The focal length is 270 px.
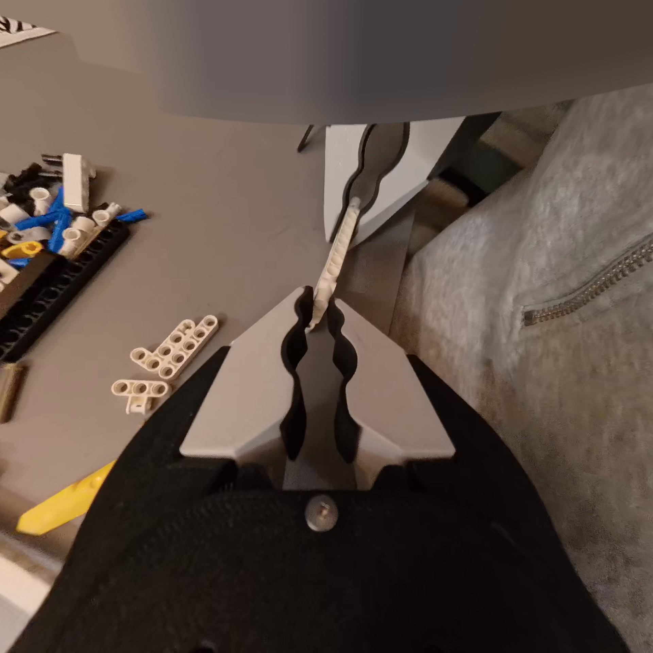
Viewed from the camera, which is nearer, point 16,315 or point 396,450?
point 396,450

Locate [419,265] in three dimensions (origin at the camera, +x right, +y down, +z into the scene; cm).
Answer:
(7.0, -4.6, 20.6)

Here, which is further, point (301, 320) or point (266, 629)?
point (301, 320)

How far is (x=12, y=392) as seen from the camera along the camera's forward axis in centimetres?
12.0

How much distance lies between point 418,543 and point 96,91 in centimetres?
29.1

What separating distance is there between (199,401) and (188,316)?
0.09 meters

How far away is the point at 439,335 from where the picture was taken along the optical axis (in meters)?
0.17

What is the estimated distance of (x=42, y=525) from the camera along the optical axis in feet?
0.35

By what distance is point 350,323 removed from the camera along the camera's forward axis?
0.11m

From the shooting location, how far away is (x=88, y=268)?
0.14 metres

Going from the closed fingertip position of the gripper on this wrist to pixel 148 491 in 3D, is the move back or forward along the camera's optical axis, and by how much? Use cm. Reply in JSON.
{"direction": "back", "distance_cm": 9.6}

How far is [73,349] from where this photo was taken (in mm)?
134

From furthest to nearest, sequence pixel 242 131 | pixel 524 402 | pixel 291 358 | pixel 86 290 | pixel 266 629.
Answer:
pixel 242 131, pixel 86 290, pixel 524 402, pixel 291 358, pixel 266 629

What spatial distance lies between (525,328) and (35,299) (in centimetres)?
23.2

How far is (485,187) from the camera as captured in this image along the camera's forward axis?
33.5 centimetres

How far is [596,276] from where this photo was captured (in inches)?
3.91

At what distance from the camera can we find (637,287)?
0.09 m

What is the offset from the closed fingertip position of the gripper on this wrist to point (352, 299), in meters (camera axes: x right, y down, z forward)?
(0.018, -0.004, 0.033)

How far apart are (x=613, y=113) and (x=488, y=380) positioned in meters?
0.12

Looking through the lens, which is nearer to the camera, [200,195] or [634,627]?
[634,627]

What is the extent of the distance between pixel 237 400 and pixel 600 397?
0.376 ft

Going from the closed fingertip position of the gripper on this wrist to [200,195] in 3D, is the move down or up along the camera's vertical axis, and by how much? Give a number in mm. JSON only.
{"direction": "up", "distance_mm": 72}

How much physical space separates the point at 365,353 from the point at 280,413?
3.7 cm

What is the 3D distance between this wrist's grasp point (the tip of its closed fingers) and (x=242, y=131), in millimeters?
155

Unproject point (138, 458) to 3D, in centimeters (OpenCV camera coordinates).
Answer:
(-4.3, 3.0, 6.3)

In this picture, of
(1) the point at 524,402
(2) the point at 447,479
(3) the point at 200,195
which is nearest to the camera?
(2) the point at 447,479

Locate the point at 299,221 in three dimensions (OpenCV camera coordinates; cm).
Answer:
(-1.9, -7.5, 19.4)
